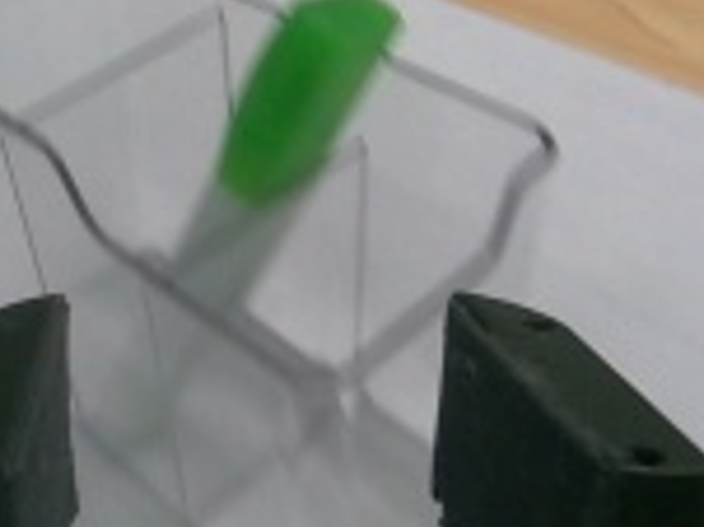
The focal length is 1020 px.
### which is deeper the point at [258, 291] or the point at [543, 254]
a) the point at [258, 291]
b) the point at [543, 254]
b

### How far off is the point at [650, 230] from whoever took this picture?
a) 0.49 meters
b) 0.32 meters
b

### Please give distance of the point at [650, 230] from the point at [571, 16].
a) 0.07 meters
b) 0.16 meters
b

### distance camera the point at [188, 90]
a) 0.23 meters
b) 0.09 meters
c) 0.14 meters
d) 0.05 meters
a

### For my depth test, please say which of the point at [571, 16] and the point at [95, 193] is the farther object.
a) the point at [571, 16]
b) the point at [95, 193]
a

